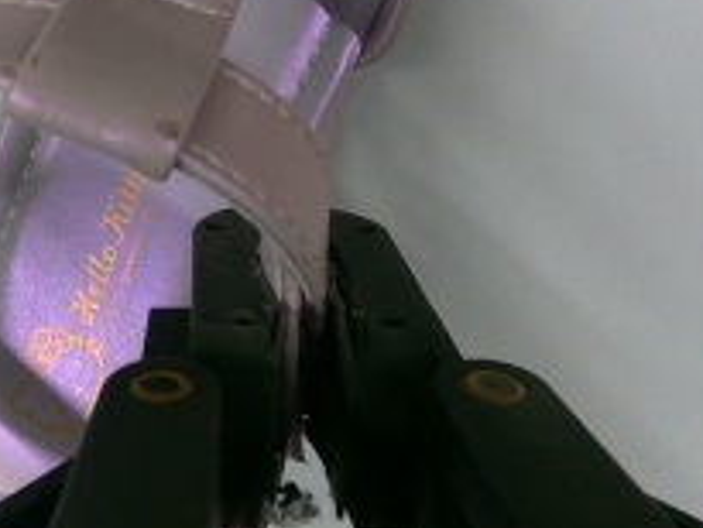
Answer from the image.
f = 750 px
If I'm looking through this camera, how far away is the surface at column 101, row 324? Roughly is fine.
roughly 4 inches
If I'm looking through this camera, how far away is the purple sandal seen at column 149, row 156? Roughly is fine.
roughly 3 inches
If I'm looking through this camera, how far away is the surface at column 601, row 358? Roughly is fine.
roughly 6 inches
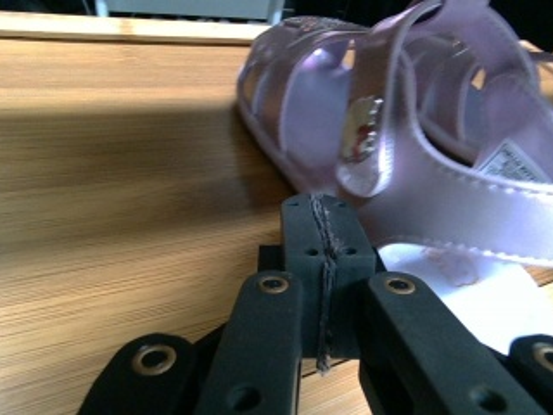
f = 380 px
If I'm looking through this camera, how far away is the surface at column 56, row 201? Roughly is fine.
roughly 5 inches
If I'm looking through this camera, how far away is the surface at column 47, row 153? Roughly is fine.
roughly 5 inches
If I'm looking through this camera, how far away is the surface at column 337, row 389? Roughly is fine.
roughly 4 inches
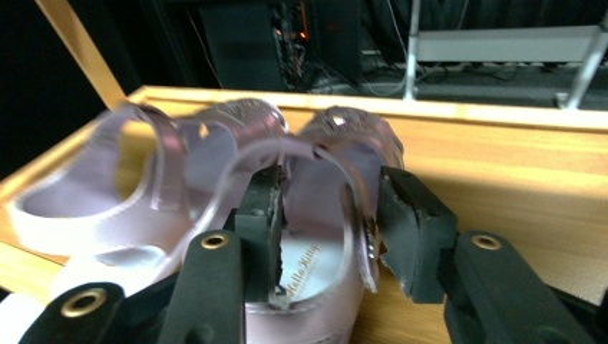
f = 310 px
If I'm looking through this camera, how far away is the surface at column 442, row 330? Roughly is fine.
roughly 5 inches
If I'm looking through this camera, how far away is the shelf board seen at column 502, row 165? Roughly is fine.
roughly 7 inches
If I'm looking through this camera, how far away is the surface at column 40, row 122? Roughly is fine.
roughly 34 inches
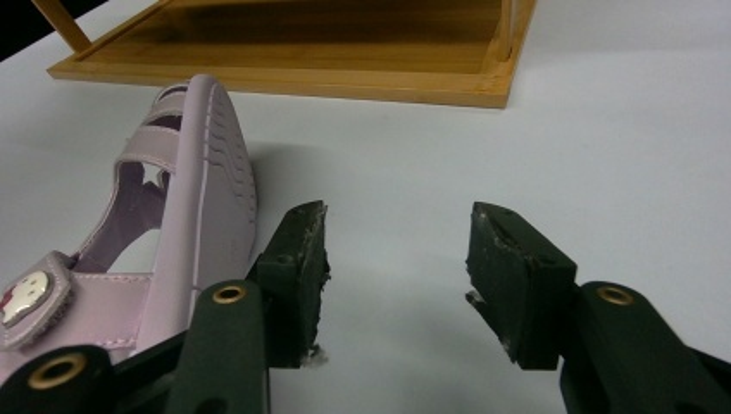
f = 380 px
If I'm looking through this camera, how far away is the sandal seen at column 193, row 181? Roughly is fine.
roughly 5 inches
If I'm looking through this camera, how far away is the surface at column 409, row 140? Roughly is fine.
roughly 8 inches
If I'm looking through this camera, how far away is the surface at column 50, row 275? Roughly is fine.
roughly 4 inches
